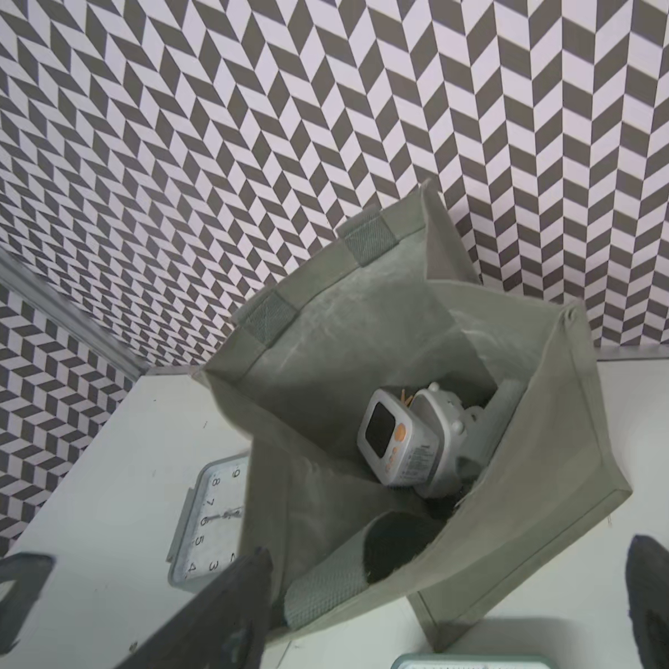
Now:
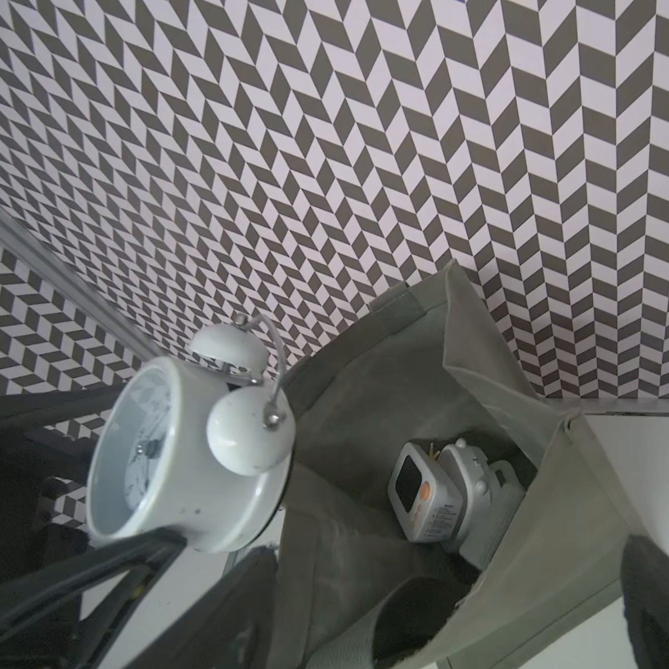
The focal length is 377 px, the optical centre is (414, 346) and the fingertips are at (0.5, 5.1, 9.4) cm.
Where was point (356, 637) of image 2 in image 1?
[340, 559]
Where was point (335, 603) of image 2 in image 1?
[311, 538]
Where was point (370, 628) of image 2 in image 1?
[358, 546]
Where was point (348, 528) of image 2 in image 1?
[321, 467]
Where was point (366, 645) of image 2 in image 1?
[355, 561]
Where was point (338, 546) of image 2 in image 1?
[311, 482]
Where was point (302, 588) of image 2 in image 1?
[274, 523]
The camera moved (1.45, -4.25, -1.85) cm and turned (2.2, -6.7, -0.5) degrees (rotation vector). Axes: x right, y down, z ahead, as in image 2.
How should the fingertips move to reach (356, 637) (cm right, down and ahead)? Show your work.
Match in image 1: (340, 559)
Lens distortion: small, but non-square pixels can throw off triangulation
Depth by eye ~ 20.4 cm
Right of the camera ~ -3.2 cm
Down from the camera ~ 14.7 cm
From the fingertips = (right, down, depth) - fingertips = (-3.2, 14.7, 20.4) - (0.5, 5.1, 9.4) = (-3.7, 9.6, 11.0) cm
Between the fingers? no
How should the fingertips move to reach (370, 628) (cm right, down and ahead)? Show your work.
Match in image 1: (358, 546)
Lens distortion: small, but non-square pixels can throw off triangulation
Depth by eye ~ 20.2 cm
Right of the camera ~ -2.4 cm
Down from the camera ~ 14.1 cm
From the fingertips = (right, down, depth) - fingertips = (-2.4, 14.1, 20.2) - (0.5, 5.1, 9.4) = (-2.9, 9.0, 10.8) cm
Between the fingers? no
